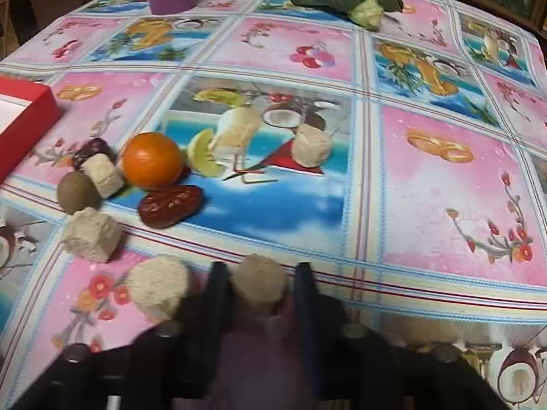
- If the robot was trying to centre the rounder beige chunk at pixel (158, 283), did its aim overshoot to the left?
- No
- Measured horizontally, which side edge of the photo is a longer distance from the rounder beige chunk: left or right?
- Right
